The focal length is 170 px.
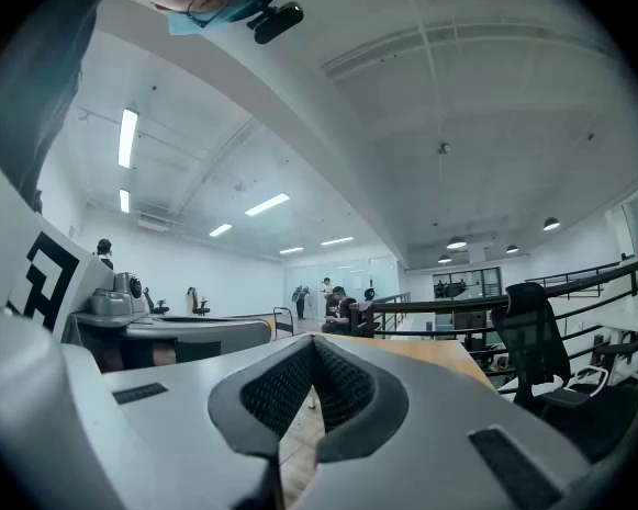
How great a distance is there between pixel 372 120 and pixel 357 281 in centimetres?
508.5

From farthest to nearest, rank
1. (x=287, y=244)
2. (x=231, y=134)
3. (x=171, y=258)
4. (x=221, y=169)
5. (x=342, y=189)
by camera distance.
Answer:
(x=287, y=244), (x=171, y=258), (x=221, y=169), (x=231, y=134), (x=342, y=189)

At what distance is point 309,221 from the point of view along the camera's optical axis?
5542 millimetres

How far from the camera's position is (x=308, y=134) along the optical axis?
1.022m

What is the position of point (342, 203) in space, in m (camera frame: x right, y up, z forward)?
(0.681, 1.524, 4.729)

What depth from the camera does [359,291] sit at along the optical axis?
5.907 metres

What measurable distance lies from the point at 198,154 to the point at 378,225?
3.514 metres

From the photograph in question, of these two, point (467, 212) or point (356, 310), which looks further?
point (467, 212)

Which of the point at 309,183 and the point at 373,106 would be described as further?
the point at 309,183

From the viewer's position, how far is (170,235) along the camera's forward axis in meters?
4.415

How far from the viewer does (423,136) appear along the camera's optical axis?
2.152 m

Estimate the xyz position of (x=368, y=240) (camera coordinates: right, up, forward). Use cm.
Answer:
(189.7, 55.1, 619.3)

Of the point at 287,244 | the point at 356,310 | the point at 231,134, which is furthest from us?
the point at 287,244

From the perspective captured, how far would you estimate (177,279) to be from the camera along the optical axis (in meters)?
4.376

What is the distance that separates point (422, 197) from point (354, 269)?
348.4cm

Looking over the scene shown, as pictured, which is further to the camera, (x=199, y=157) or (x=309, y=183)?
(x=309, y=183)

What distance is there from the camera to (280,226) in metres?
5.802

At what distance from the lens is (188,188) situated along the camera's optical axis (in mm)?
3239

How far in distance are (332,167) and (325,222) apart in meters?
4.330

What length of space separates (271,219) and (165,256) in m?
3.795

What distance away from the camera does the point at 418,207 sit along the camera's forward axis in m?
4.131

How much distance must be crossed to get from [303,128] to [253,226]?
519.6 centimetres

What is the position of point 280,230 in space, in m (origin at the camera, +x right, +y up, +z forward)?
(-1.452, 0.918, 6.108)
